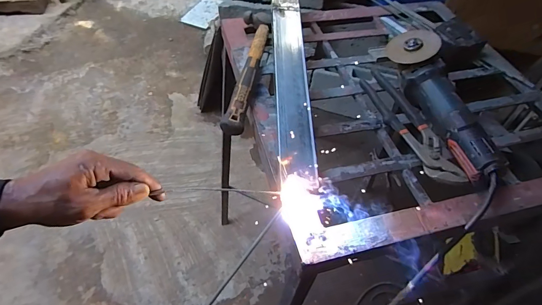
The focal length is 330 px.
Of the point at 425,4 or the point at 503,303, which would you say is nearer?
the point at 425,4

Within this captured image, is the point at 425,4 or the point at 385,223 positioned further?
the point at 425,4

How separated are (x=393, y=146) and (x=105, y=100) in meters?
1.67

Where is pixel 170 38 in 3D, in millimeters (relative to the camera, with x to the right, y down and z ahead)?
(-656, -750, 2164)

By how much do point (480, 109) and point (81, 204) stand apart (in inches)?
24.22

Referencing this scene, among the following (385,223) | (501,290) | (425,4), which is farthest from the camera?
(501,290)

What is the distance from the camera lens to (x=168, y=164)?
1.52 meters

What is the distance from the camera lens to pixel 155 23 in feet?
7.46

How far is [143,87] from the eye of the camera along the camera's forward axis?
1.86 m

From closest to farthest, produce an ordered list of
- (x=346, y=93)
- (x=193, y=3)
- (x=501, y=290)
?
(x=346, y=93) → (x=501, y=290) → (x=193, y=3)

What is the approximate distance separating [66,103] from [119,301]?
3.694 feet

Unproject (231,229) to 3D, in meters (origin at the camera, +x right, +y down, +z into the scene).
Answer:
(-0.160, 0.314, 1.338)

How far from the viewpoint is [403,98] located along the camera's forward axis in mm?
554

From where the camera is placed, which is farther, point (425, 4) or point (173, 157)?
point (173, 157)

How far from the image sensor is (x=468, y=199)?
0.45 meters

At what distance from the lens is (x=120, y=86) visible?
184.9cm

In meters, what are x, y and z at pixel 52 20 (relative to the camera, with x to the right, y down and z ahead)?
(-1.418, -0.855, 2.143)

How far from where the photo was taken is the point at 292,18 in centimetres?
58.5

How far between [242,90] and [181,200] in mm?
1012

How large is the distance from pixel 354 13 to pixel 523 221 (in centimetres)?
93.6

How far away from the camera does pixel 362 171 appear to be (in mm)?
459

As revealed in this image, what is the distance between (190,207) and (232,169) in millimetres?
249

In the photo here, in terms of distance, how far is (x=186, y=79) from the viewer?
191.3cm
